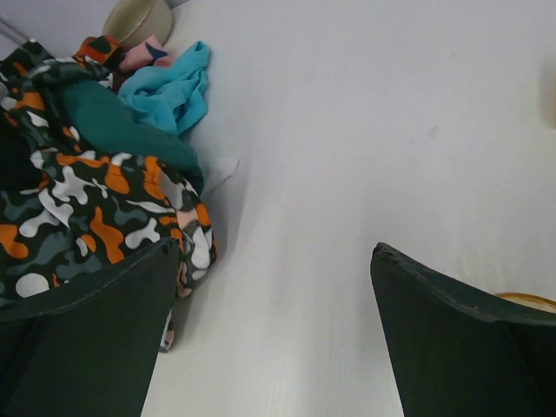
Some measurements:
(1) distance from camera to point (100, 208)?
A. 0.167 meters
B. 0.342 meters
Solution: B.
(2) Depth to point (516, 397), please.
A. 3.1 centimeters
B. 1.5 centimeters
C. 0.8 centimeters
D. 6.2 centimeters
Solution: D.
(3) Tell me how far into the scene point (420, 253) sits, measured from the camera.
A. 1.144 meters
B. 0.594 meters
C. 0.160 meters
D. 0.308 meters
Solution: D.
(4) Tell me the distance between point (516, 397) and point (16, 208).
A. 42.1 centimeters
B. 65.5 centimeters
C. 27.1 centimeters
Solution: A.
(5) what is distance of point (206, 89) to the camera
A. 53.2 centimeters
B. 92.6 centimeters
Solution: A.
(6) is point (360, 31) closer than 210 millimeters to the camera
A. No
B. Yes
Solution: A.
